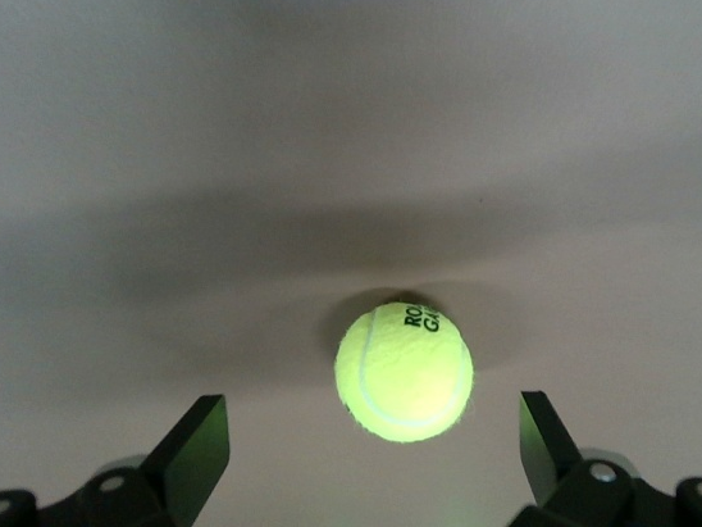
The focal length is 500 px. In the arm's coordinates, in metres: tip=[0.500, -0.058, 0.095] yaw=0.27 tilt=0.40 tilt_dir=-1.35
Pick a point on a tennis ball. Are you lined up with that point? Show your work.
Tennis ball: pixel (401, 360)
Spot straight below the gripper: (387, 241)
Offset right in the picture: about 0.008 m
Offset up in the picture: about -0.036 m
Picture right, in the arm's axes = (cos(yaw), sin(yaw)) = (cos(0.27), sin(0.27)) = (0.964, 0.267)
Picture up, in the arm's axes = (-sin(yaw), cos(yaw)) = (-0.267, 0.964)
Move = offset right * picture right + offset up * picture up = 0.008 * (0.964, 0.267) + (-0.036) * (-0.267, 0.964) = (0.017, -0.033) m
New position = tip + move = (0.500, -0.058) + (0.017, -0.033) = (0.517, -0.091) m
Distance to move = sqrt(0.017^2 + (-0.033)^2) = 0.037 m
Lined up (within 0.02 m)? 0.037 >= 0.02, so no
